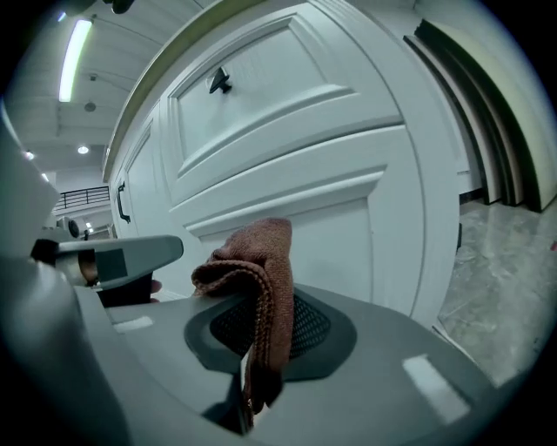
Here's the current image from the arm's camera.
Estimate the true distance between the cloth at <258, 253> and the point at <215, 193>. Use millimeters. approx. 85 millimeters
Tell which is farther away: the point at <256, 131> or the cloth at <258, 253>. the point at <256, 131>
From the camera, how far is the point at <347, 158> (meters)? approx. 0.089 meters
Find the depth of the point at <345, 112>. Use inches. approx. 3.3 inches
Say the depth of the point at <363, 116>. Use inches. approx. 3.1 inches
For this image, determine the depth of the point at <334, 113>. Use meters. approx. 0.086 meters
